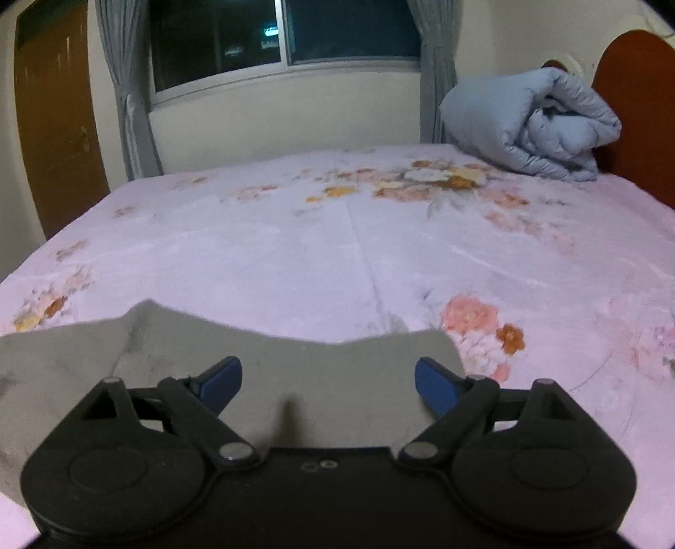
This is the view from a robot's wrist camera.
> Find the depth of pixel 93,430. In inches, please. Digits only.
2
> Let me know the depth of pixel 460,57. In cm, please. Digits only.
131
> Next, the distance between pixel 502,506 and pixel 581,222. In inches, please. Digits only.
23
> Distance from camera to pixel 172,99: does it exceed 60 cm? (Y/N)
Y
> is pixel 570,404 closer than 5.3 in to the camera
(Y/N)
Y
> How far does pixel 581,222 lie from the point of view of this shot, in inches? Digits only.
17
